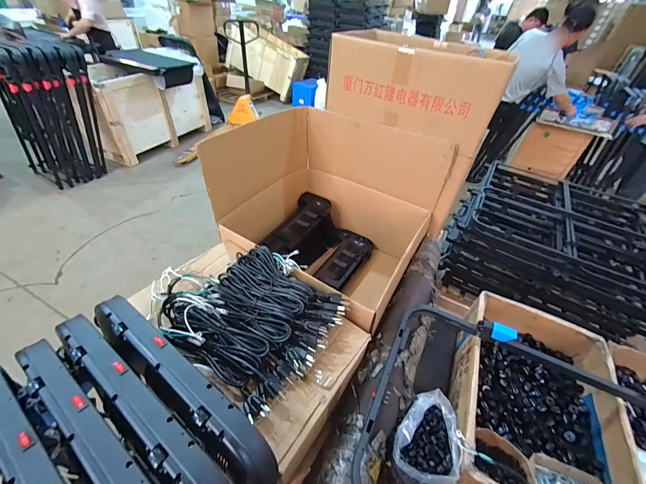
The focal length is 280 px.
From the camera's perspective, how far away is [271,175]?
1.106 metres

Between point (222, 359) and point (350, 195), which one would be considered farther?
point (350, 195)

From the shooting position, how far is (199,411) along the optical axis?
431 mm

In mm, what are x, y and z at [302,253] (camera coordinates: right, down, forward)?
(-76, 44, 1070)

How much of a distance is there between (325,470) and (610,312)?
1.861 meters

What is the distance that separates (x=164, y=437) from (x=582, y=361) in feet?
3.672

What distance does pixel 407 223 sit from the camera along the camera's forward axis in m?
1.117

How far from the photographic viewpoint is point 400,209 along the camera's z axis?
112.0 centimetres

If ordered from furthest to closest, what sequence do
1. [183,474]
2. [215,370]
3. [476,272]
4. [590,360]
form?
[476,272]
[590,360]
[215,370]
[183,474]

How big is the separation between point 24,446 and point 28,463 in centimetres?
2.3

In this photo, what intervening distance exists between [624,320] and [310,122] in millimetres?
1920

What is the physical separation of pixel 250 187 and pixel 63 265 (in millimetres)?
1797

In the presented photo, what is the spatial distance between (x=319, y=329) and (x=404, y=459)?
33.1 centimetres

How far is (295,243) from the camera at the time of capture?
1057 mm

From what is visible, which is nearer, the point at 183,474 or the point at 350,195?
the point at 183,474

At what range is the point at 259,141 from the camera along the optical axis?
3.275 feet

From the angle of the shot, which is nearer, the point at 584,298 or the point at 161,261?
the point at 584,298

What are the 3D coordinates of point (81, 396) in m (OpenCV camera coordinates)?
(-0.373, 0.239, 0.437)

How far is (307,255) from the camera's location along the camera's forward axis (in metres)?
1.093

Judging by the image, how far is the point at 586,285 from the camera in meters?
1.566

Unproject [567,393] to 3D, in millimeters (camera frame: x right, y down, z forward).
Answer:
(695, 429, 799)

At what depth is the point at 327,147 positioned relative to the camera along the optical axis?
114.7 centimetres

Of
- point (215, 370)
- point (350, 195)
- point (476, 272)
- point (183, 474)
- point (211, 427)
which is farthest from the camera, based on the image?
point (476, 272)
